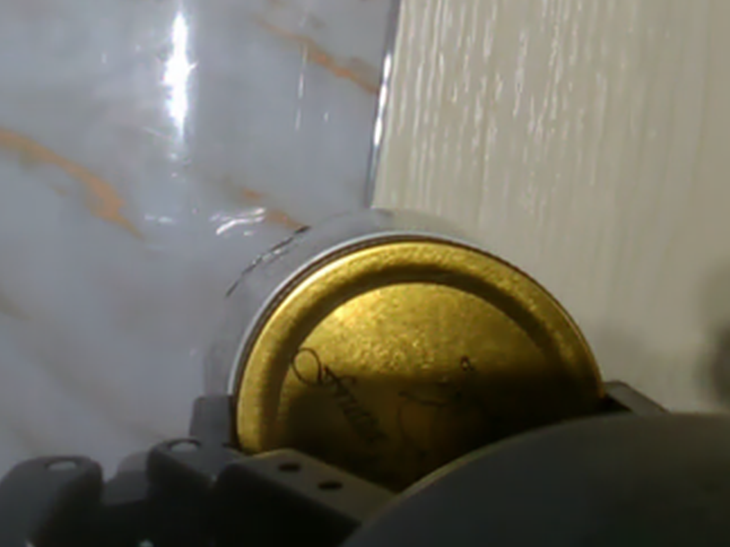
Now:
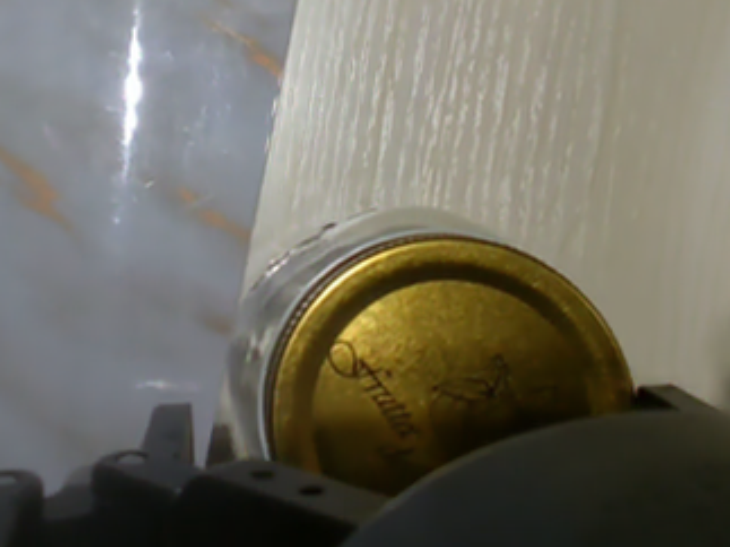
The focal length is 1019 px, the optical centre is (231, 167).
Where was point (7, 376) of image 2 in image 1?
[86, 380]
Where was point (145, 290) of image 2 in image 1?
[215, 290]
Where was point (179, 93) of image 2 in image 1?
[238, 96]
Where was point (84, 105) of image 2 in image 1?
[145, 111]
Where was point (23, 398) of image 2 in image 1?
[102, 401]
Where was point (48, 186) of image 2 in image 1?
[115, 193]
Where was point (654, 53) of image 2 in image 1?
out of view
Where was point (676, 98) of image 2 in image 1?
out of view
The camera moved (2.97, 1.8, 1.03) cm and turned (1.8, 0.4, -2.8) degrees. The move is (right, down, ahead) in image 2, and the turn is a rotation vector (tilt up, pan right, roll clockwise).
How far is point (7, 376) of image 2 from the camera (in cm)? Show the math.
In image 1: (86, 380)
Lens distortion: small
Corrected for the turn = (86, 380) rotated by (-1.8, -0.4, 2.8) degrees = (67, 406)
Parallax in x = 67 - 7 = 60 px
Pixels from centre = 67 - 231 = -164 px
Depth = (focal length * move right - pixels from centre * move ahead) / parallax = (1019 * 2.97 - (-164) * 1.03) / 60 = (3026.43 - (-168.92)) / 60 = 3195.35 / 60 = 53.3 cm
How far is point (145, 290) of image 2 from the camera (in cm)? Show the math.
In image 1: (215, 290)
Lens distortion: small
Corrected for the turn = (215, 290) rotated by (-1.8, -0.4, 2.8) degrees = (201, 322)
Parallax in x = 201 - 145 = 56 px
Pixels from centre = 201 - 231 = -30 px
Depth = (focal length * move right - pixels from centre * move ahead) / parallax = (1019 * 2.97 - (-30) * 1.03) / 56 = (3026.43 - (-30.9)) / 56 = 3057.33 / 56 = 54.6 cm
